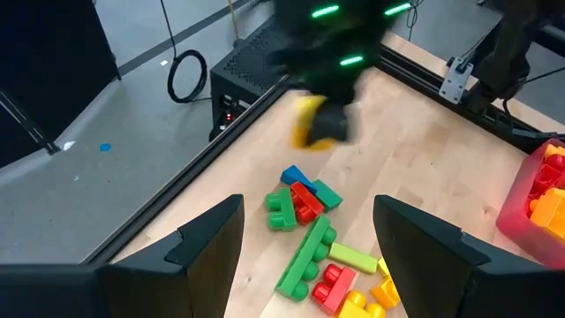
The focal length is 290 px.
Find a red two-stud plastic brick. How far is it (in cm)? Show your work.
Location: (330, 290)
Opposite edges: (320, 281), (345, 295)
Size in pixels = sqrt((345 - 320)**2 + (295 - 281)**2) = 29 px
Actual size ~ 3.9 cm
Depth = focal length * actual size / size in pixels = 290 * 3.9 / 29 = 39.0 cm
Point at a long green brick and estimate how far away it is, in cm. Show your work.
Location: (301, 272)
Opposite edges: (287, 297), (329, 223)
Size in pixels = sqrt((329 - 287)**2 + (297 - 223)**2) = 85 px
Actual size ~ 12.4 cm
Depth = focal length * actual size / size in pixels = 290 * 12.4 / 85 = 42.3 cm
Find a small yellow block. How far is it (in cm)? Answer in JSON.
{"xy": [385, 292], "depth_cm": 40.7}
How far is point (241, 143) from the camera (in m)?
0.523
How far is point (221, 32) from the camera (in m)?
1.943
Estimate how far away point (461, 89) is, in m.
0.700
